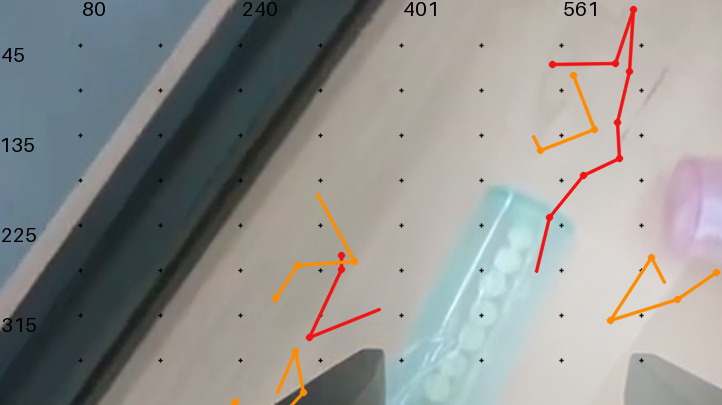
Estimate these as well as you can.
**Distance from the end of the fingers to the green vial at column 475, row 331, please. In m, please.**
0.035

